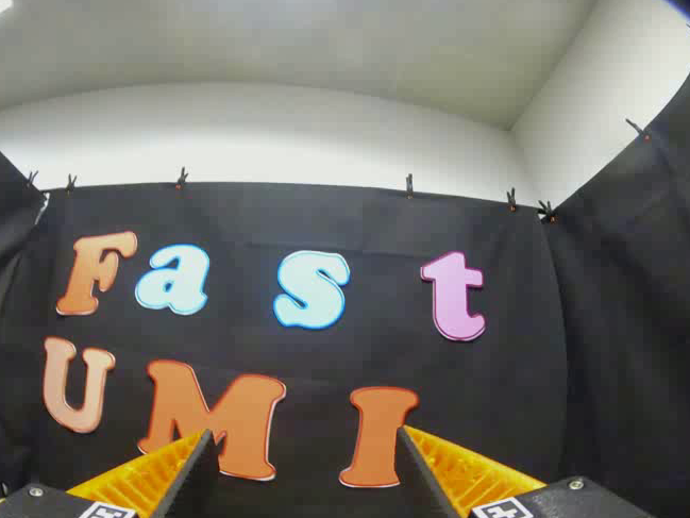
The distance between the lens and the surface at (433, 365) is 89 centimeters.
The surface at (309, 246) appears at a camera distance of 106 centimeters.
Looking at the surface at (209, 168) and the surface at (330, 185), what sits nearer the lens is the surface at (330, 185).
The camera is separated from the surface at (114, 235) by 109 centimeters.
